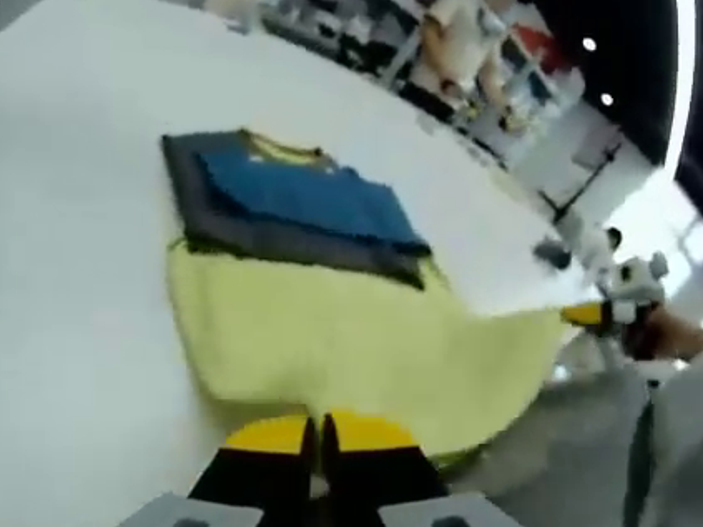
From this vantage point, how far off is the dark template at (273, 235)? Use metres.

0.315 m

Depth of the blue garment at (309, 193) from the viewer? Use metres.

0.398 m

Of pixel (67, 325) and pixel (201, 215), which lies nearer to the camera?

pixel (67, 325)

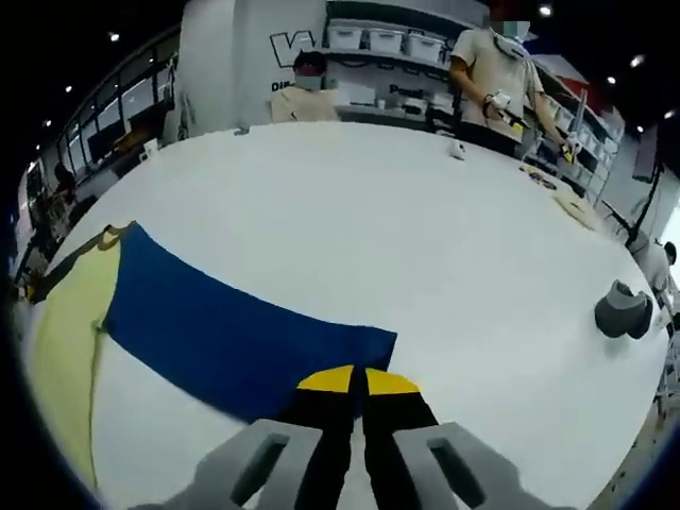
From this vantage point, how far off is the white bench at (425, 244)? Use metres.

0.272 m

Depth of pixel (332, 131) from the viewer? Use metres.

0.680 m

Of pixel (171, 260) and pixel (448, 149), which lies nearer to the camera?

pixel (171, 260)

